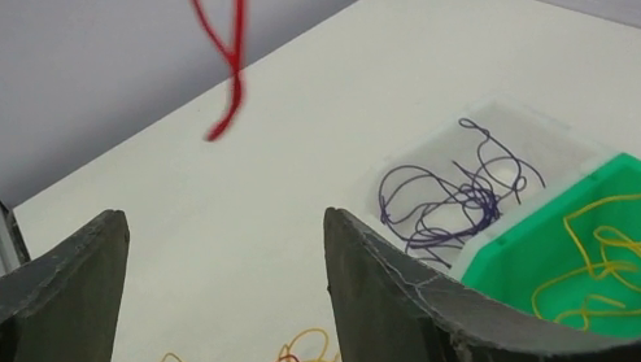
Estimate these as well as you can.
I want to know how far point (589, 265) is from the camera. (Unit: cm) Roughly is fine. 47
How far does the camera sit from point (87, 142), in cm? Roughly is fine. 74
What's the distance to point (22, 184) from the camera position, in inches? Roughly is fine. 28
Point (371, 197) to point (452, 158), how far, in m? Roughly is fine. 0.09
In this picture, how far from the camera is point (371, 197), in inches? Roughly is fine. 20
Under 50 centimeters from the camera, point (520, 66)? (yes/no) no
